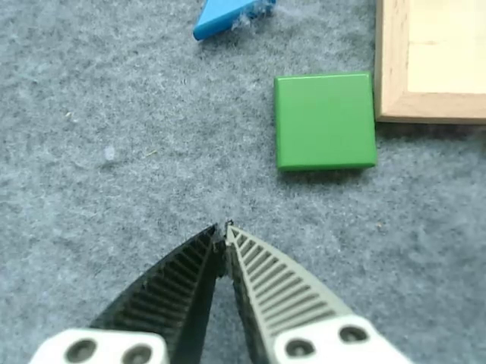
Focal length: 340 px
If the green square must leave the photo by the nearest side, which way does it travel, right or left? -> Right
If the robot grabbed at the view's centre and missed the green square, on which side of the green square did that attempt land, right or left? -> Left
